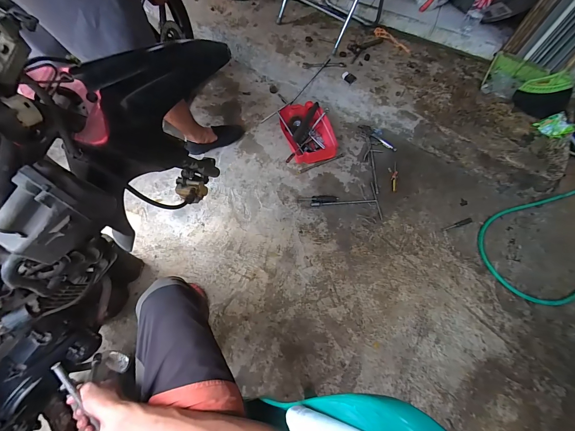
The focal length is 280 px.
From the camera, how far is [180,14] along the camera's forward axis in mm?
1278

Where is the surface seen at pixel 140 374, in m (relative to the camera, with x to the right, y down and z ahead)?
(-0.253, 0.274, 0.474)

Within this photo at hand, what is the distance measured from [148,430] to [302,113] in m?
1.279

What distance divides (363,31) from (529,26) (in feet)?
2.576

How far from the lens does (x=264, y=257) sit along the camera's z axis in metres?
1.087

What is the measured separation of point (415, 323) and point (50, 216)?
109.8 cm

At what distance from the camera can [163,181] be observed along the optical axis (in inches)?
48.04

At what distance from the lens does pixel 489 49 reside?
148.7cm

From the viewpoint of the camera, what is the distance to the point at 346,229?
3.841ft

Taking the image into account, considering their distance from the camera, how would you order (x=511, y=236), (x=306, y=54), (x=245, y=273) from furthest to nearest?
(x=306, y=54)
(x=511, y=236)
(x=245, y=273)

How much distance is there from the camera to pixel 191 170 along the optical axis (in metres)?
0.741

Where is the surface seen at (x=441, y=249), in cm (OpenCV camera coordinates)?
(63.9, 14.2, 114.6)

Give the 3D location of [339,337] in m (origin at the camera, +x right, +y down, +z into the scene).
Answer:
(0.185, 0.433, 0.975)

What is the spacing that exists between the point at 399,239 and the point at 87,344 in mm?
1087

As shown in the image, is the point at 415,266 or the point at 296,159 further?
the point at 296,159

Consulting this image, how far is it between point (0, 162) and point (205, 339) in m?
0.416

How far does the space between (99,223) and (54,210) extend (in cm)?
11.8

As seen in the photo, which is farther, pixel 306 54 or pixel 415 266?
pixel 306 54

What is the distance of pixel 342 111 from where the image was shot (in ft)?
4.715

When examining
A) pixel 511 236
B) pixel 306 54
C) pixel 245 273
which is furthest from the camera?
pixel 306 54

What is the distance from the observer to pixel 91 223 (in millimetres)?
516

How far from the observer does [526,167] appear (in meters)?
1.209
